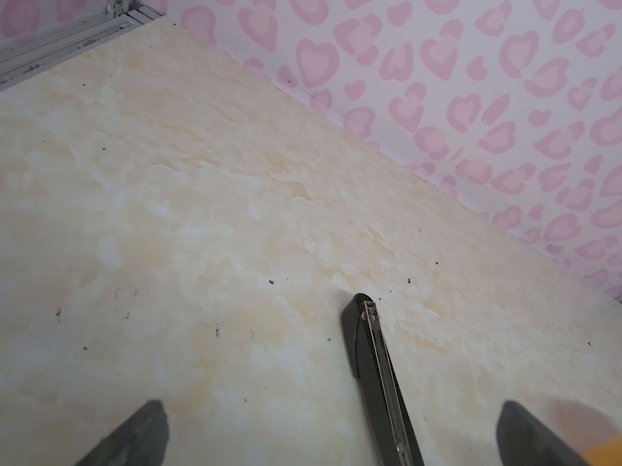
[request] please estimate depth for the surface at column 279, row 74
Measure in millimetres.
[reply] 579 mm
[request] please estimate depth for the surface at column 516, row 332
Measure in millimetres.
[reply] 453 mm
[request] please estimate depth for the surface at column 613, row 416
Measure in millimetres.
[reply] 446 mm
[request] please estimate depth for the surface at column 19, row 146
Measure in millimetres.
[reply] 268 mm
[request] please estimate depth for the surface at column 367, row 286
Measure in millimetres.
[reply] 362 mm
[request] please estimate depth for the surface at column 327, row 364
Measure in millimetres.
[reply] 281 mm
